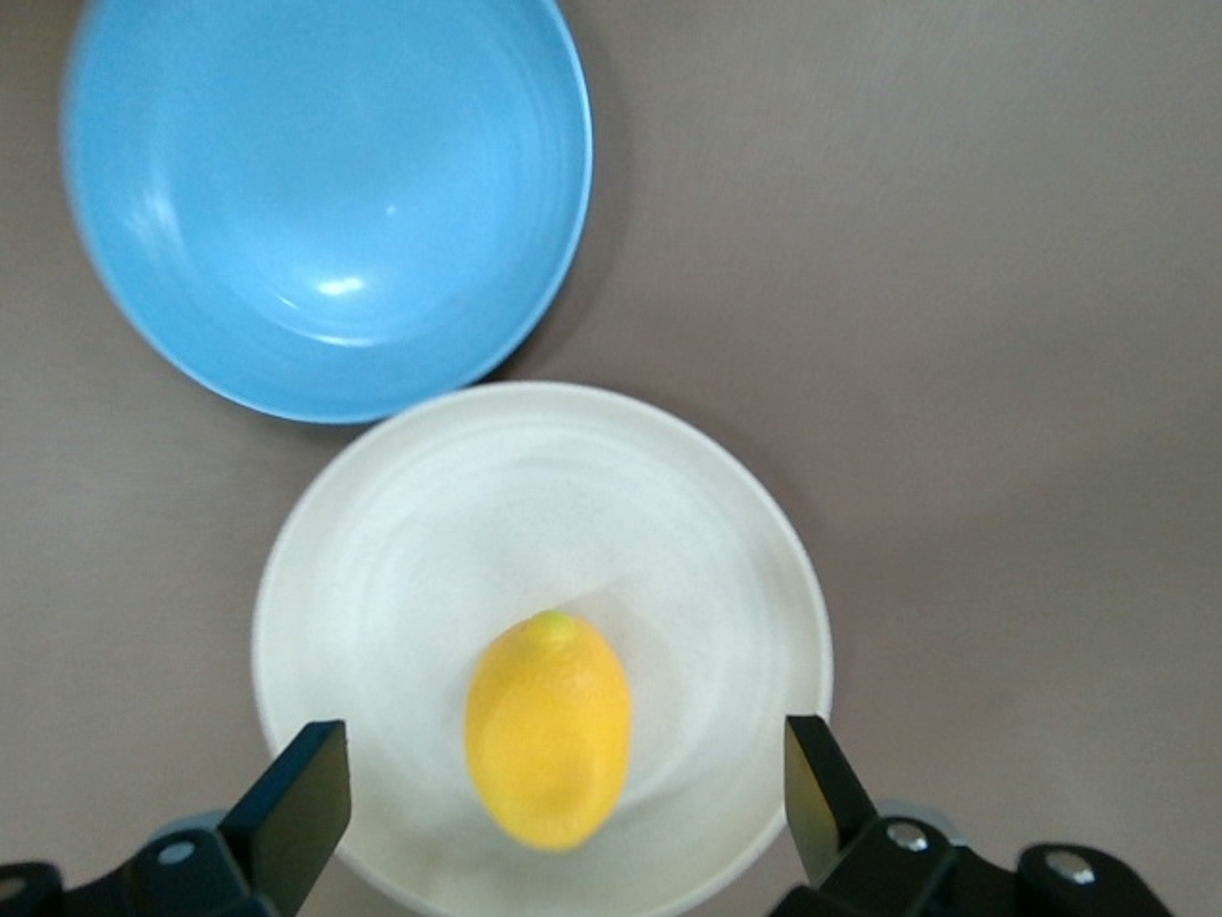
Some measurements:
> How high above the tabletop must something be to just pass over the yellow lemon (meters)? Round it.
0.07 m
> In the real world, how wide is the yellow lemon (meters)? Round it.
0.06 m
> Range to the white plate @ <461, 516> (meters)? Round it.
0.29 m
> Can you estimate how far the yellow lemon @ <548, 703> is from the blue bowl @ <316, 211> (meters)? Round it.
0.21 m
